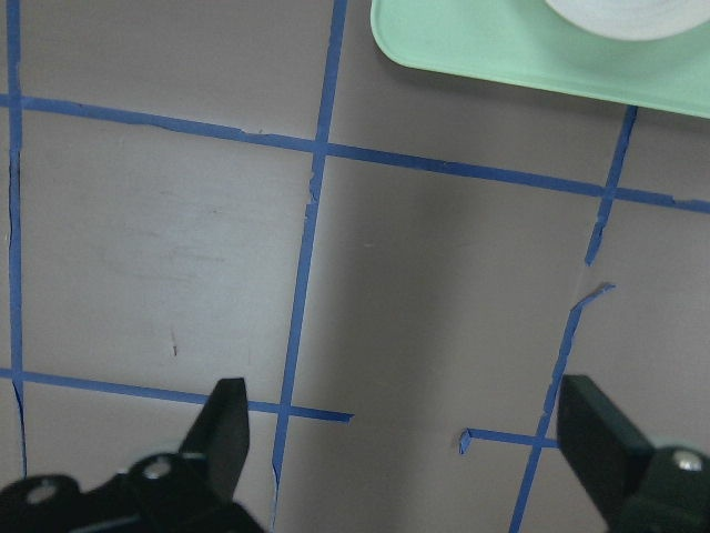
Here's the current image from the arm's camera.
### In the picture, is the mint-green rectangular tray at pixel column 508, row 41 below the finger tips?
No.

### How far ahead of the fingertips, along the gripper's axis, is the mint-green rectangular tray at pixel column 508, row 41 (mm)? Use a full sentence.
The gripper's remaining advance to be level with the mint-green rectangular tray at pixel column 508, row 41 is 267 millimeters.

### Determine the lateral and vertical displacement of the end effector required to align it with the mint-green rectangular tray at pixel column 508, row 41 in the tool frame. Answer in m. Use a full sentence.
To center the mint-green rectangular tray at pixel column 508, row 41 on the tool axis, the gripper moves 0.090 meters right and 0.154 meters up.

